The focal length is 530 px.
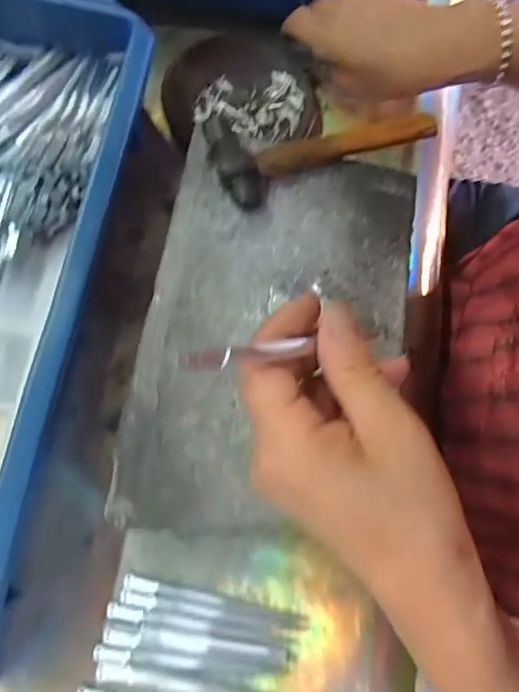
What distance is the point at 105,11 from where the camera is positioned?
351 millimetres

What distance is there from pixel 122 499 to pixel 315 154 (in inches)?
9.12

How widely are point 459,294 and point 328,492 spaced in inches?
11.75

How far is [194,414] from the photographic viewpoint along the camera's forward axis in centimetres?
29.9

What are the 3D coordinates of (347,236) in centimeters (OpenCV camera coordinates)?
(5.6, -7.0, 33.1)

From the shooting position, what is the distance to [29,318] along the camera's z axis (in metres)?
0.361

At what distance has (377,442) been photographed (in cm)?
19.2

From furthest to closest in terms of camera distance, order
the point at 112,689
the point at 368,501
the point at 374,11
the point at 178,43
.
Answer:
1. the point at 178,43
2. the point at 374,11
3. the point at 112,689
4. the point at 368,501

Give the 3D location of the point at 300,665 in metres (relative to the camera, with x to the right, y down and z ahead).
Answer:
(0.025, 0.186, 0.318)

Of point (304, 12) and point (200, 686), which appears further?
point (304, 12)

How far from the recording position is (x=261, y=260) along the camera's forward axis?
0.324 metres

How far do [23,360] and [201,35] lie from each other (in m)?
0.293

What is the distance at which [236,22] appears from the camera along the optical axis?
1.429 feet

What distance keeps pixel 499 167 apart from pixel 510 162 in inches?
1.13

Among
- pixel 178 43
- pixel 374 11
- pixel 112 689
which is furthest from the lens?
pixel 178 43

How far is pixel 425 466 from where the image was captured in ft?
0.622

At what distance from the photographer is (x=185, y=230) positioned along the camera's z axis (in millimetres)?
327

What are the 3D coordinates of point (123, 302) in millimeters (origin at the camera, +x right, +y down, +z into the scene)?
(-93, -31, 382)

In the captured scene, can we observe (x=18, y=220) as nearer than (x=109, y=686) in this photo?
No

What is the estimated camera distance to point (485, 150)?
1.063 metres

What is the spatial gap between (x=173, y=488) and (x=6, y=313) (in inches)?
6.65

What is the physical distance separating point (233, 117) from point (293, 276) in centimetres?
17.0

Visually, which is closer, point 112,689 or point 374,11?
point 112,689
